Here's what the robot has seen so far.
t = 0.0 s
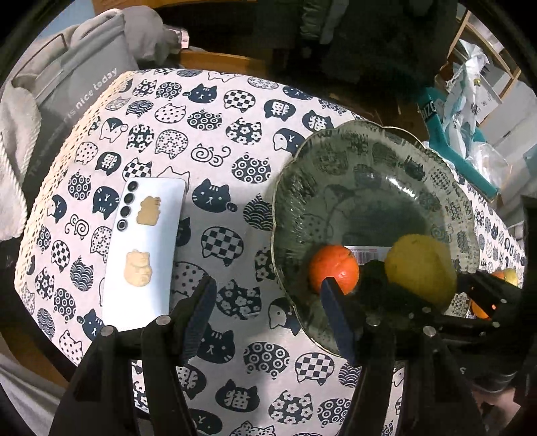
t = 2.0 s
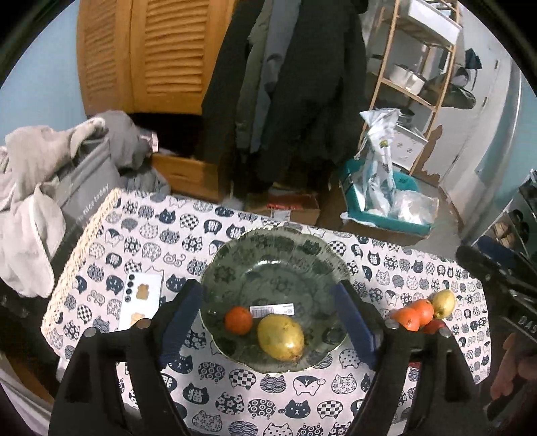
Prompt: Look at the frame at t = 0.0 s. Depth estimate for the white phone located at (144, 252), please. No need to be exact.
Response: approximately 17 centimetres

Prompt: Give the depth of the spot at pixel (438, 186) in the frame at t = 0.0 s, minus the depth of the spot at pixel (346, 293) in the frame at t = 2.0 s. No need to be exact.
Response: 12 centimetres

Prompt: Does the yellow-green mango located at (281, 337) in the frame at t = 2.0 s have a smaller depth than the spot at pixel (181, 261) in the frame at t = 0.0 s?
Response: no

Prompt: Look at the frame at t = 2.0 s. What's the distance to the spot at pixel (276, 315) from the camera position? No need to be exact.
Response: approximately 28 centimetres

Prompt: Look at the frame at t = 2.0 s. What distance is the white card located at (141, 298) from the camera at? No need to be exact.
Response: approximately 30 centimetres

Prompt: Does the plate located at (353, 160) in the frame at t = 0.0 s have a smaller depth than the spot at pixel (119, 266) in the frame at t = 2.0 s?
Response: yes

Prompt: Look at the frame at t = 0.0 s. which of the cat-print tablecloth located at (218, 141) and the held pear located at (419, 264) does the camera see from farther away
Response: the cat-print tablecloth

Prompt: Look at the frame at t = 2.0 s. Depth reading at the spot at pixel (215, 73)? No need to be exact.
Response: approximately 44 centimetres

